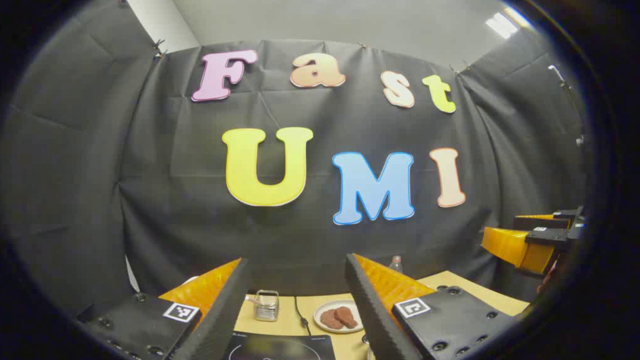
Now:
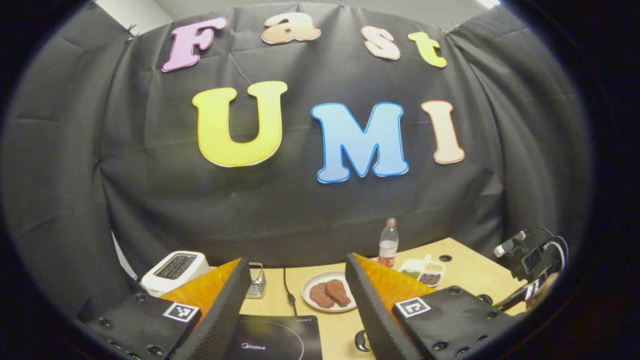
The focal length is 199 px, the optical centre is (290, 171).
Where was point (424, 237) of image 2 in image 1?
[425, 271]
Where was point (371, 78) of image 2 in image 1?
[387, 127]
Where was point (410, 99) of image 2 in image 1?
[420, 147]
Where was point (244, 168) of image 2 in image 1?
[268, 208]
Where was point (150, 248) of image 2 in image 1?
[164, 270]
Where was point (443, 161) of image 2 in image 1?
[445, 205]
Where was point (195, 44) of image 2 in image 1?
[226, 76]
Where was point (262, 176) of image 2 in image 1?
[283, 215]
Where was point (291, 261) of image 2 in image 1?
[304, 291]
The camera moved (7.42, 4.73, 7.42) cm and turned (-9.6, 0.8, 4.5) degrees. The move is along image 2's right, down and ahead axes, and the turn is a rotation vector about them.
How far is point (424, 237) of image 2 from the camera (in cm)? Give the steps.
In image 1: (425, 271)
Lens distortion: too large to triangulate
Depth ~ 72.3 cm
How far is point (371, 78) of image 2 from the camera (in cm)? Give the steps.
In image 1: (387, 127)
Lens distortion: too large to triangulate
Depth ~ 72.3 cm
